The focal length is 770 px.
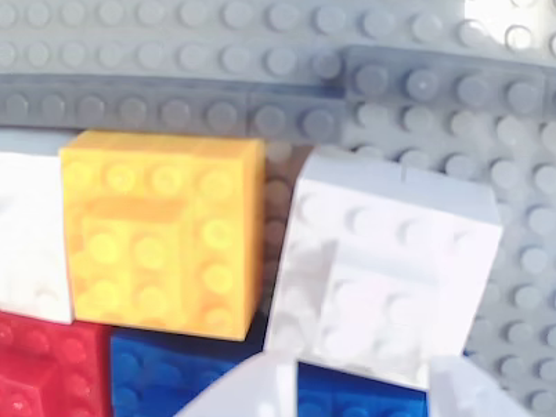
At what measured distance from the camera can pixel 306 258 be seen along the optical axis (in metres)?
0.120

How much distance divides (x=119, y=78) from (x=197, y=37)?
0.053 feet

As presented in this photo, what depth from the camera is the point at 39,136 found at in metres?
0.132

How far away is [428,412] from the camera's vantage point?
0.127 metres

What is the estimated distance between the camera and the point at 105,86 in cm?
12.7

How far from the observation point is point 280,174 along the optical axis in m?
0.138

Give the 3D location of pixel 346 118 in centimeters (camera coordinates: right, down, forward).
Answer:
(1.1, -1.5, 12.4)

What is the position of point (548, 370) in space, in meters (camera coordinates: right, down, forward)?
(0.054, 0.033, 0.142)

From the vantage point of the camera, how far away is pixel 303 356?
0.417 ft

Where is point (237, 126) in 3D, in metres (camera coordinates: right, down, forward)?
(-0.007, -0.014, 0.127)

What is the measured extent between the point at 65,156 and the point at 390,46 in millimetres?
58

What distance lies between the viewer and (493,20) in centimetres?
12.1

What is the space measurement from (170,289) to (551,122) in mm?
68

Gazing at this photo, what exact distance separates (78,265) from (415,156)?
62mm

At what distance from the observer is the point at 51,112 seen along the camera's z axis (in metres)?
0.129

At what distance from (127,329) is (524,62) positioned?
86 millimetres

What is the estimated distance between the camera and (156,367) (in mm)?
133

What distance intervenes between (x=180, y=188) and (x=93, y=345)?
1.45 inches
